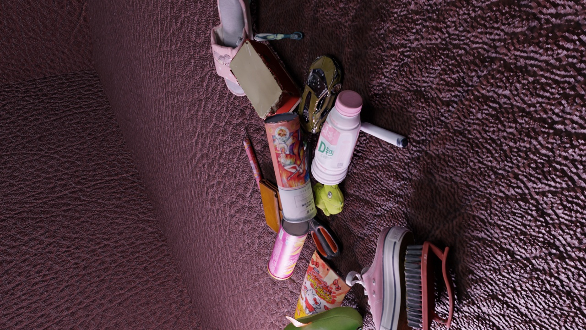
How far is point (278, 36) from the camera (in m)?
0.851
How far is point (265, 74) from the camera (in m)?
0.830
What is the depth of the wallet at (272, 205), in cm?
108.7
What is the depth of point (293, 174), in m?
0.807
